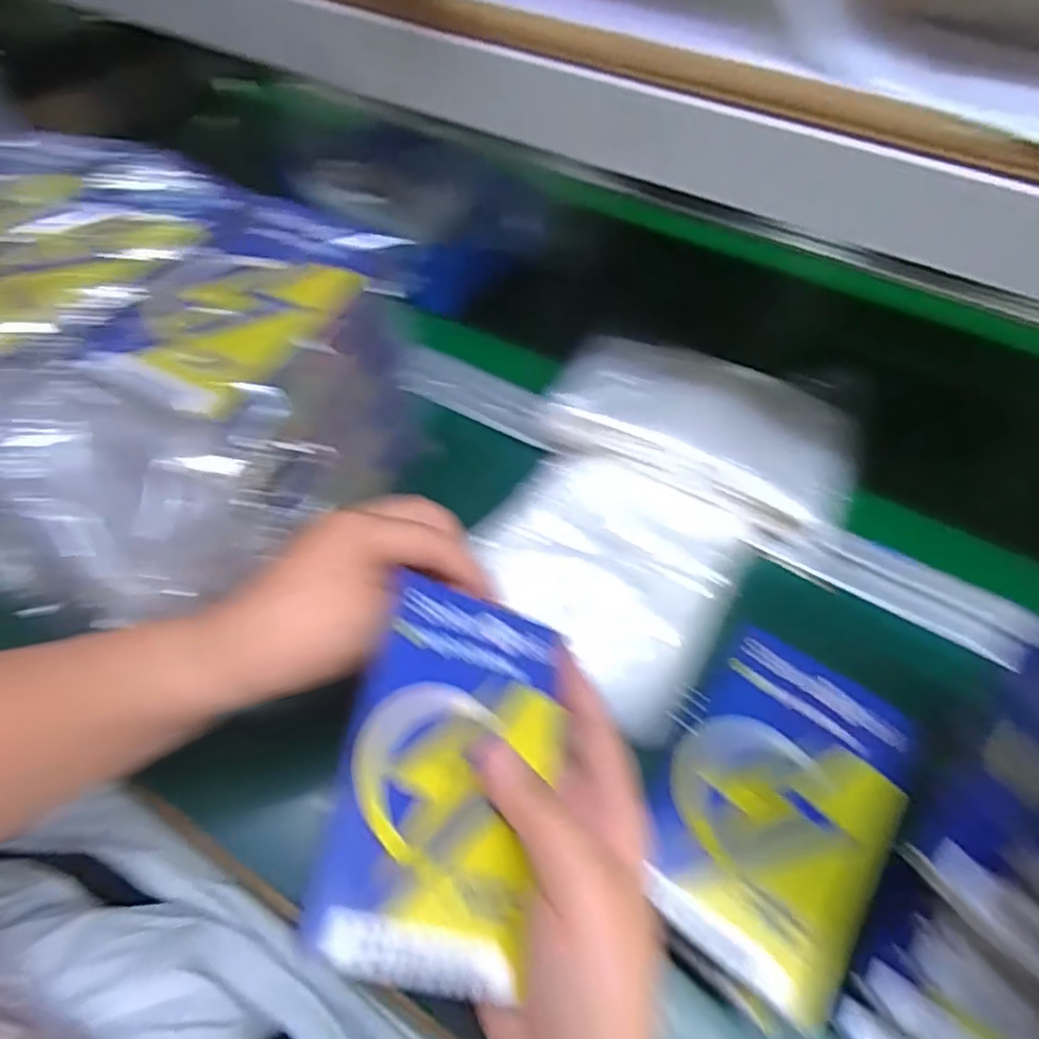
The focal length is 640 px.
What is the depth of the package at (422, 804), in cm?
23.5
